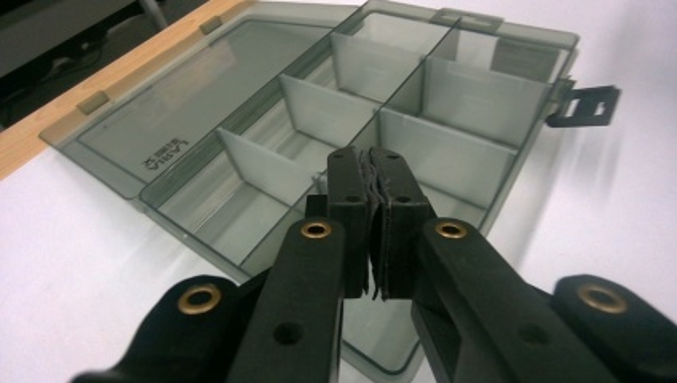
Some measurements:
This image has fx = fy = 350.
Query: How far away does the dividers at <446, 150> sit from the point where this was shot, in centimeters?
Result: 15.9 centimeters
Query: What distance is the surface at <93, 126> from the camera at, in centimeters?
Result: 24.3 centimeters
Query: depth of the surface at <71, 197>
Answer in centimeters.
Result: 21.2 centimeters
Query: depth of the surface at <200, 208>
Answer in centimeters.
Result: 19.0 centimeters
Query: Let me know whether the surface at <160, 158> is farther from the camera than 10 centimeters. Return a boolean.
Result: True
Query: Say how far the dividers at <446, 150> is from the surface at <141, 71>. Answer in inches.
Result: 12.3 inches
